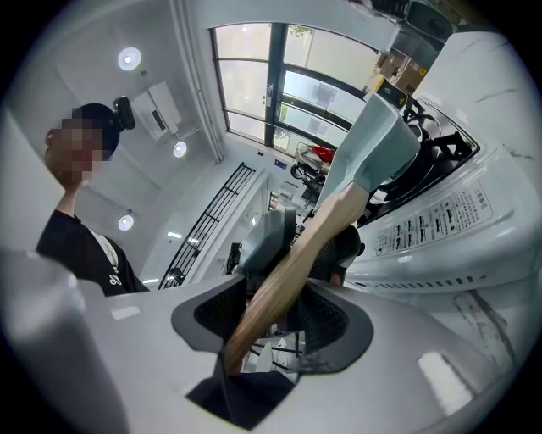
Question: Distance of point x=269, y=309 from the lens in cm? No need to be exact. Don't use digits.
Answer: six centimetres

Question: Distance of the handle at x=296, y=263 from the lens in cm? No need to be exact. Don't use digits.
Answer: seven centimetres

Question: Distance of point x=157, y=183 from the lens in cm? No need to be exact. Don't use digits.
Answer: three hundred forty centimetres

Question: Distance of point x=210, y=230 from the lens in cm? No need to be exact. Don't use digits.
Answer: four hundred seventeen centimetres

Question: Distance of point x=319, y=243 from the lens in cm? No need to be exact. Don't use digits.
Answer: eight centimetres

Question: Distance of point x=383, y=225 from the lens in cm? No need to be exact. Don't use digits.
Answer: fourteen centimetres

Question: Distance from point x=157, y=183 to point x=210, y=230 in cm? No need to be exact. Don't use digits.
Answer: two hundred forty-eight centimetres

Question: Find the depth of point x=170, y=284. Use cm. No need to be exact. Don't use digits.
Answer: three hundred sixty centimetres

